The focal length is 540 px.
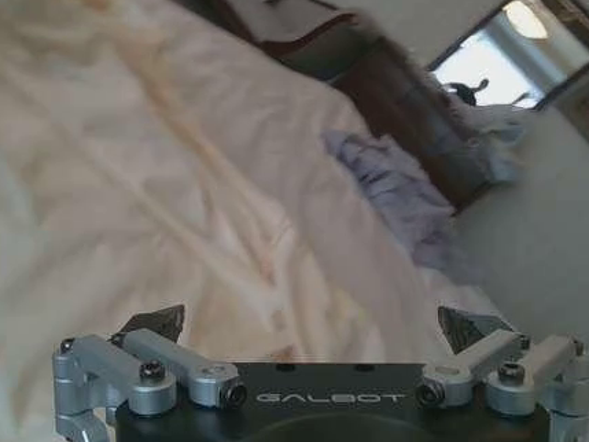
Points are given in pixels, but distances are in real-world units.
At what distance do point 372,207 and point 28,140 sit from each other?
91.8 cm

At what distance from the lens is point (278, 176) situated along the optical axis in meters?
0.91

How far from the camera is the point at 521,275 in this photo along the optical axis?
353.0 centimetres

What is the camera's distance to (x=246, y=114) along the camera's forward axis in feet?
3.15

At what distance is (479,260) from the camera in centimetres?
361.1

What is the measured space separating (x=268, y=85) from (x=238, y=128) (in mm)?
386

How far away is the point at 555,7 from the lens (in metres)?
3.33

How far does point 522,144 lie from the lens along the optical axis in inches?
137.19

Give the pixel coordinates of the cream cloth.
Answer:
[18,135]

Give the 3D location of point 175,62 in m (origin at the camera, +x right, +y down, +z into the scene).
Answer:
(-0.198, -0.263, 0.876)

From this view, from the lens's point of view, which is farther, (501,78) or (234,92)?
(501,78)

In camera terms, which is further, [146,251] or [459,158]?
[459,158]

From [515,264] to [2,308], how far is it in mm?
3575

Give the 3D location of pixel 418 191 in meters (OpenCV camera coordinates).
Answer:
(0.328, -0.080, 1.436)

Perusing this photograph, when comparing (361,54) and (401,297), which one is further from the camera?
(361,54)

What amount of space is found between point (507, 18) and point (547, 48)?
0.32m

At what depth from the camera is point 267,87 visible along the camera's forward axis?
1.22m

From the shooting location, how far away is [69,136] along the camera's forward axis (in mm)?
518
